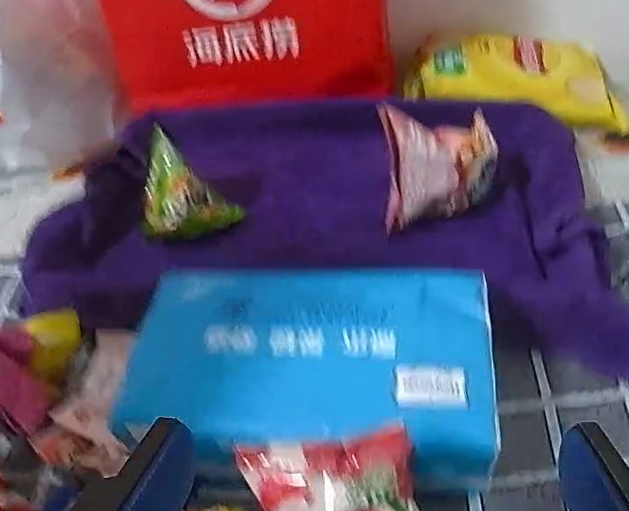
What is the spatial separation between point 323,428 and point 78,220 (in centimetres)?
25.0

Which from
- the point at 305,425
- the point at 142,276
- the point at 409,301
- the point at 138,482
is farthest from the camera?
the point at 142,276

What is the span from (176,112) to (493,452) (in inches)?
14.90

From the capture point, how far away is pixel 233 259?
13.38 inches

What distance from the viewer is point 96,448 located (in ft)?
0.777

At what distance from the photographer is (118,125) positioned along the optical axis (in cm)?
48.3

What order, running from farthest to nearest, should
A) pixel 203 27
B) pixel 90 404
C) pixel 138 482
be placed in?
1. pixel 203 27
2. pixel 90 404
3. pixel 138 482

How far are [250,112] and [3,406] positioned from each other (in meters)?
0.297

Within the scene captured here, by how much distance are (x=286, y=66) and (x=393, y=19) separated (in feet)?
0.453

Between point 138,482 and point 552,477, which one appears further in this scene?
point 552,477

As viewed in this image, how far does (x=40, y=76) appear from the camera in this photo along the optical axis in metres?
0.412

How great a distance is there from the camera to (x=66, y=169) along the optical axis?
1.571 ft

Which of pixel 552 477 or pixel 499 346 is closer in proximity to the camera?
pixel 552 477

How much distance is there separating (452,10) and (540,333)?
1.127ft

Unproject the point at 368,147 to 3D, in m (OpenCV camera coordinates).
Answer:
(0.040, -0.083, 0.413)

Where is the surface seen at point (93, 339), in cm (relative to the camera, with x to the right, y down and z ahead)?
(-13.1, 4.8, 30.3)

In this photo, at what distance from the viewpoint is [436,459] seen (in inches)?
7.25

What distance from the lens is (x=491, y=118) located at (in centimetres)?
39.3

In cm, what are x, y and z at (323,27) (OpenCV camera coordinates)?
(0.3, -17.0, 38.5)

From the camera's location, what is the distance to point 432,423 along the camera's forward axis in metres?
0.184

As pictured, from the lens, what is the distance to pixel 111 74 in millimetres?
466

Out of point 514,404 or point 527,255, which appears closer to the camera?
point 514,404

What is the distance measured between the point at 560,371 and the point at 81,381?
0.827 ft
